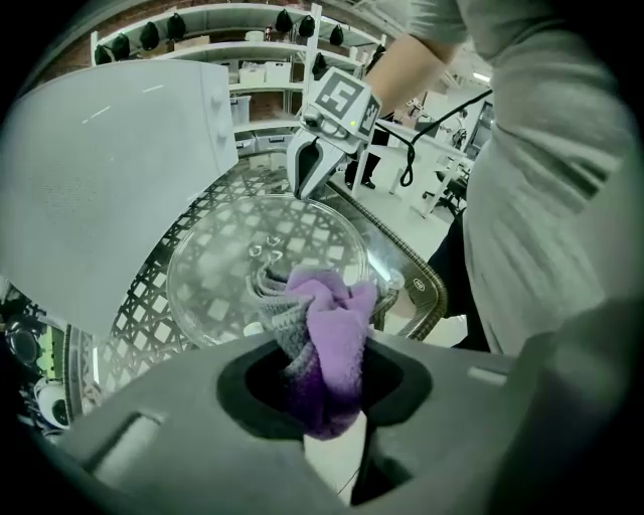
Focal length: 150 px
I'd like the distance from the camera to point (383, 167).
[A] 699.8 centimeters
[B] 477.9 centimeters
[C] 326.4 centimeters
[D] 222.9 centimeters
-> [D] 222.9 centimeters
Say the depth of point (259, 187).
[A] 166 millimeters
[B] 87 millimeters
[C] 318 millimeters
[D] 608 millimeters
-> [C] 318 millimeters
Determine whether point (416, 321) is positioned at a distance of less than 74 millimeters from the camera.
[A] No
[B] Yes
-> [A] No
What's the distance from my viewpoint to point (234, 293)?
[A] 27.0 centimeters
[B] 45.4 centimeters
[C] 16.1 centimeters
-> [C] 16.1 centimeters
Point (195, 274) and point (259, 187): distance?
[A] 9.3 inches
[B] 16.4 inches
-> [A] 9.3 inches
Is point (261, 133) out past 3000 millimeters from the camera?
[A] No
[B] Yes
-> [A] No
